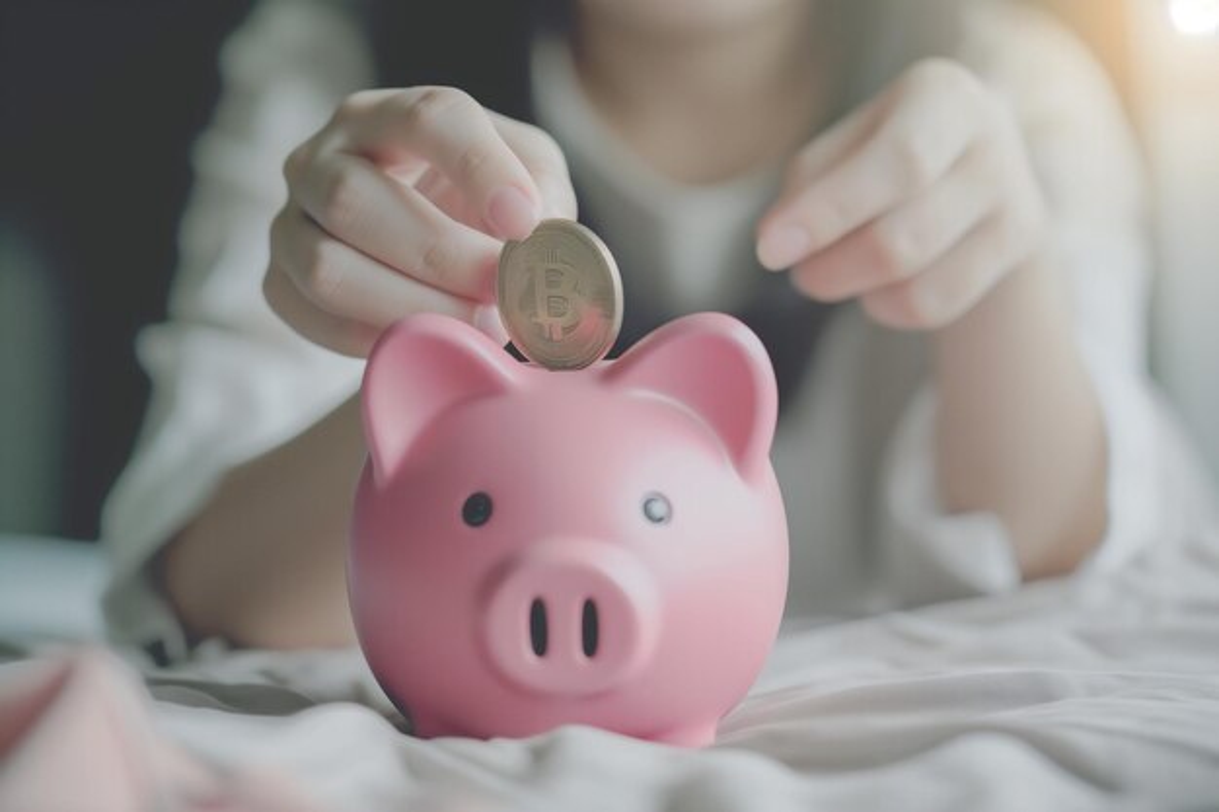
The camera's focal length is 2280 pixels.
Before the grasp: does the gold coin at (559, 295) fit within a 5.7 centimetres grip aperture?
Yes

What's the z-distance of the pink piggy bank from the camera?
56.2 centimetres

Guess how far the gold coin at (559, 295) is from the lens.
60.1 centimetres

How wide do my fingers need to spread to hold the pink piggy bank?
10.9 centimetres

